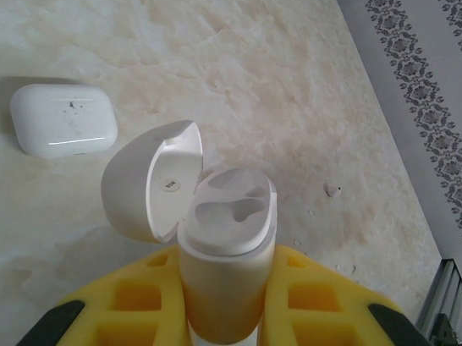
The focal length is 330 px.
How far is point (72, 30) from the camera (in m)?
0.24
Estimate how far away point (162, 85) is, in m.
0.28
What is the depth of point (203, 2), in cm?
37.2
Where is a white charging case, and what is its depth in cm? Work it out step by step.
Position in the image: (60, 121)
Edges: (13, 120), (115, 120)
Span in pixels = 115 - 13 = 102 px
Real span ≈ 5.8 cm
Depth = focal length × real span / span in pixels = 330 × 5.8 / 102 = 18.8 cm
